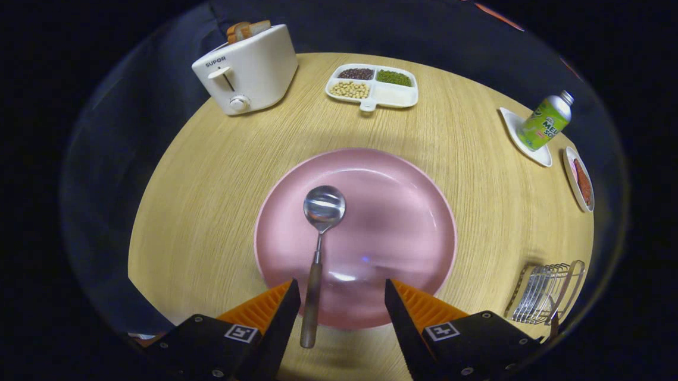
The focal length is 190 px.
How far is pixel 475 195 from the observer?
21.5cm

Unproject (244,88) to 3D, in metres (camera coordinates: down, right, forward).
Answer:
(-0.183, -0.144, 0.236)

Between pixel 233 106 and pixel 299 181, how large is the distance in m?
0.206

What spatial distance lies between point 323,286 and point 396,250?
8.8 centimetres

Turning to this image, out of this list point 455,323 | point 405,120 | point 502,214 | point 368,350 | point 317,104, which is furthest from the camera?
point 317,104

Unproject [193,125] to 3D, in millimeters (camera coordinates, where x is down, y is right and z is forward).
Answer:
(-172, -317, 319)

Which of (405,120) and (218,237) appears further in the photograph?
(405,120)

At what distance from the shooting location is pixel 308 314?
0.439ft

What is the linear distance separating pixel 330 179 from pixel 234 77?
0.226m

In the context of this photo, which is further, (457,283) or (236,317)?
(457,283)

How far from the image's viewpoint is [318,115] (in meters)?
0.293

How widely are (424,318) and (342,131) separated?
0.882ft

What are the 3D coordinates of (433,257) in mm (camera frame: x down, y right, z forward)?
(78, 99, 175)

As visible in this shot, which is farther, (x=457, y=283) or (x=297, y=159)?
(x=297, y=159)

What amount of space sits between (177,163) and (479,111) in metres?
0.602

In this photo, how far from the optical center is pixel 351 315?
0.155 meters

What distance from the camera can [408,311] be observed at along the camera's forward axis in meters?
0.086

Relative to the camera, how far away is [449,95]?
312 millimetres

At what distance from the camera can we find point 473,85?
33.9 centimetres

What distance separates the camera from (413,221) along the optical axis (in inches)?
7.78

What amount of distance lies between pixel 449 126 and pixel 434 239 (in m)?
0.216

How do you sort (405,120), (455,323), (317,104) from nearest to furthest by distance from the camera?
(455,323), (405,120), (317,104)

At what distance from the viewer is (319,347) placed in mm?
151
